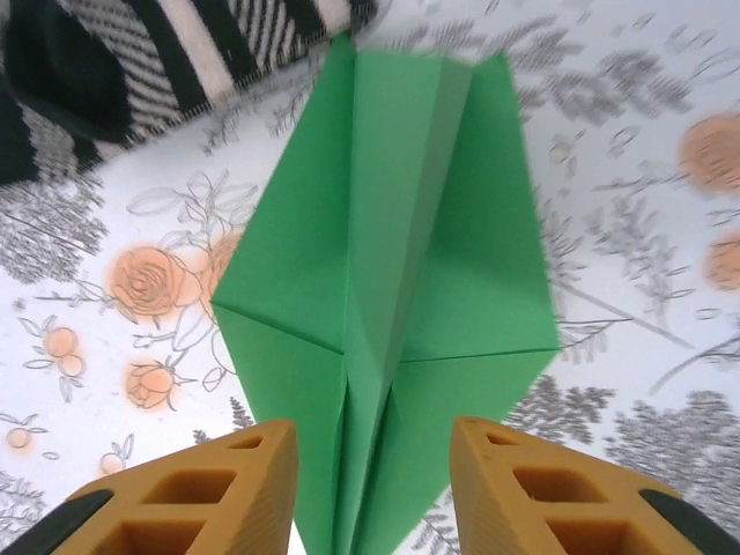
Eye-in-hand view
The sock — how much sideways and how much up or down to line up? No need to be exact.
9 centimetres to the left, then 7 centimetres up.
where's the green paper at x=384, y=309 from the tool tip, lateral vertical and depth
No need to be exact.
0 centimetres to the right, then 1 centimetre up, then 4 centimetres forward.
How far in front of the end effector tip, along its axis, is the sock? No need to be exact.
10 centimetres.
